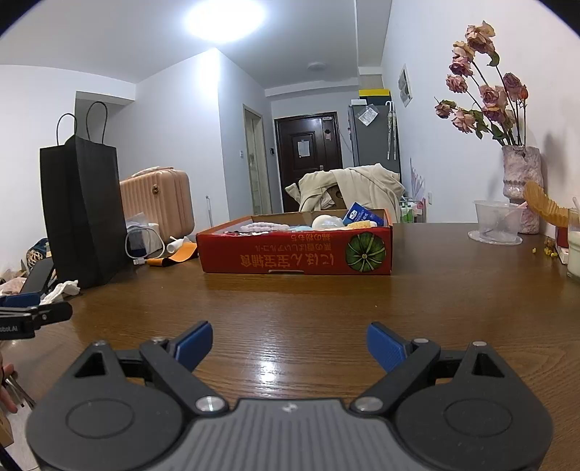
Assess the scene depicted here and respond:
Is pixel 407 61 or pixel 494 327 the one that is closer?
pixel 494 327

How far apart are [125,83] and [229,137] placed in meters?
1.832

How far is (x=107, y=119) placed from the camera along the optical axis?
290.4cm

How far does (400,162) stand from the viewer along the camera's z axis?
279.9 centimetres

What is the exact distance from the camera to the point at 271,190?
4.578 meters

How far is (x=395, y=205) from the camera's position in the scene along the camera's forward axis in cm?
118.5

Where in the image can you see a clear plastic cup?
(497, 220)

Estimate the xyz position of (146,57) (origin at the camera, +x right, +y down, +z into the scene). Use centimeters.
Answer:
(-174.9, -245.9, 217.2)

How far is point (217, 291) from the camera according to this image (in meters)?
0.380

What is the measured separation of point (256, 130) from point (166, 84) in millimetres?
1771

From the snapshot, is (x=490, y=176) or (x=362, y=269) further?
(x=490, y=176)

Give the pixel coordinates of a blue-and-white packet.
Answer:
(361, 214)

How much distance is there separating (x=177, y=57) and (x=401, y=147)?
9.691ft

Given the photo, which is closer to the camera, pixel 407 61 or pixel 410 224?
pixel 410 224

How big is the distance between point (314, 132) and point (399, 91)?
8.368 ft

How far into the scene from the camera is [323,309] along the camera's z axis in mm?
303

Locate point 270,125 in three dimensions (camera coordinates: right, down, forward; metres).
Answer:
(-0.402, -2.484, 4.450)

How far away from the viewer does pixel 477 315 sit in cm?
23.5

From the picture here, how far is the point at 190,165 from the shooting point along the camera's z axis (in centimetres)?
290.1
